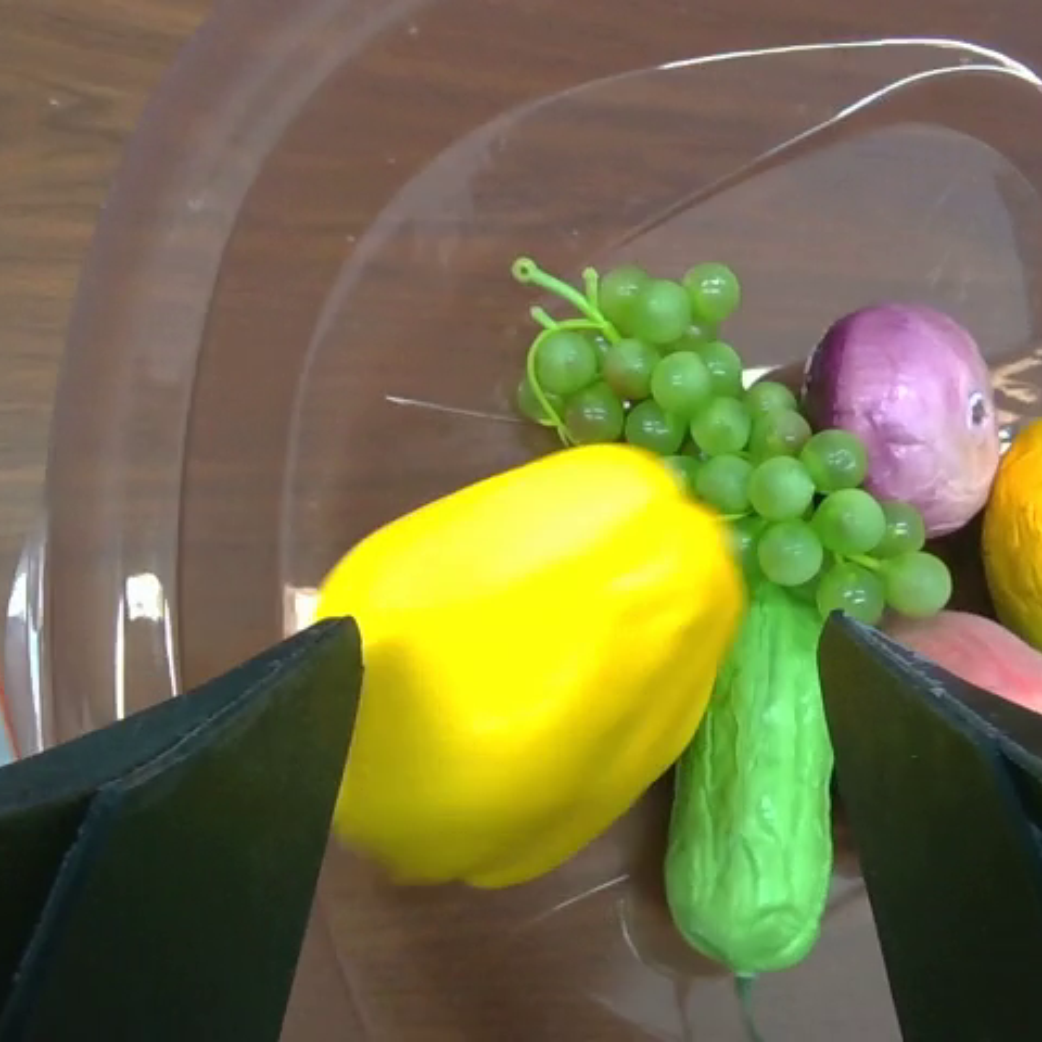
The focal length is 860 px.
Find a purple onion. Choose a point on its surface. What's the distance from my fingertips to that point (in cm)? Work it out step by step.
Where the fingertips would meet: at (586, 637), depth ≈ 14.9 cm
Purple onion: at (893, 374), depth ≈ 25.7 cm
Forward = object depth − fingertip depth = 25.7 − 14.9 = 10.8 cm
Right of the fingertips ≈ 9.2 cm
Down from the fingertips ≈ -6.6 cm
Distance = √(forward² + right² + down²) = √(10.8² + 9.2² + (-6.6)²) = 15.6 cm
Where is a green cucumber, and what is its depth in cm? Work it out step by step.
Location: (747, 862)
Edge pixels: (735, 970), (782, 589)
Size in pixels = √((782 − 735)² + (970 − 589)²) = 384 px
True size ≈ 10.2 cm
Distance from the camera = focal length × true size / size in pixels = 860 × 10.2 / 384 = 22.8 cm
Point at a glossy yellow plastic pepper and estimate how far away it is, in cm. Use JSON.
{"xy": [545, 613], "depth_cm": 16.9}
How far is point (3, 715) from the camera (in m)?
0.254
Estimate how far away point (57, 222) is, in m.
0.295
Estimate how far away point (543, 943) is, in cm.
25.9
